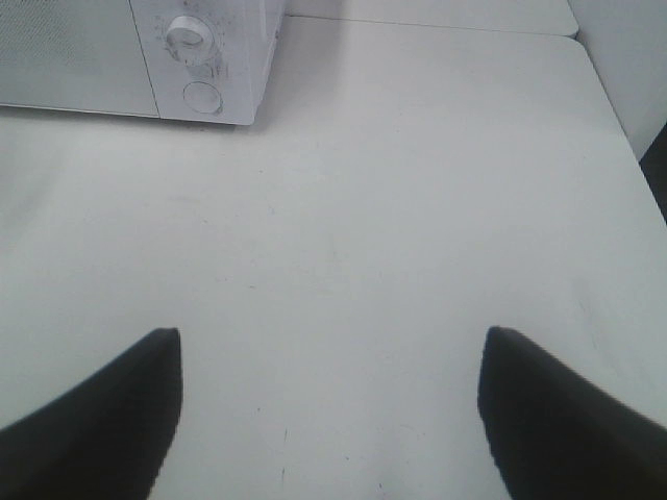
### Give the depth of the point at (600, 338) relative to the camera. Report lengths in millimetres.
403

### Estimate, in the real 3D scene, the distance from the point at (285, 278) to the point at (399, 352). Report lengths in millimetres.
108

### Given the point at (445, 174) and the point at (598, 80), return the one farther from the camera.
point at (598, 80)

